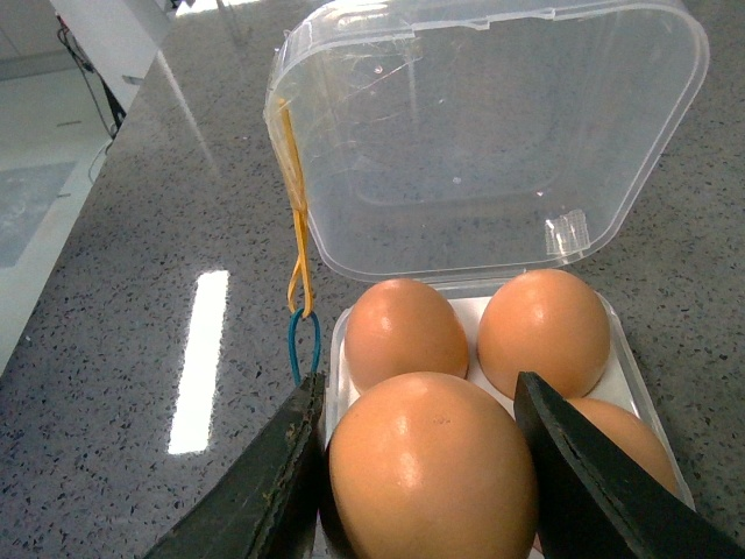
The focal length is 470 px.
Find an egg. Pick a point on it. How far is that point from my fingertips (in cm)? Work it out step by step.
Where the fingertips would meet: pixel (409, 389), depth ≈ 10.0 cm
Egg: pixel (544, 325), depth ≈ 13.7 cm
Ahead = object depth - fingertip depth = 13.7 - 10.0 = 3.7 cm
Right of the fingertips ≈ 4.3 cm
Down from the fingertips ≈ -1.1 cm
Distance = √(ahead² + right² + down²) = √(3.7² + 4.3² + (-1.1)²) = 5.8 cm
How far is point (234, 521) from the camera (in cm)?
6.1
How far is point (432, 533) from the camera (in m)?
0.072
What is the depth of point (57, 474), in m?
0.187
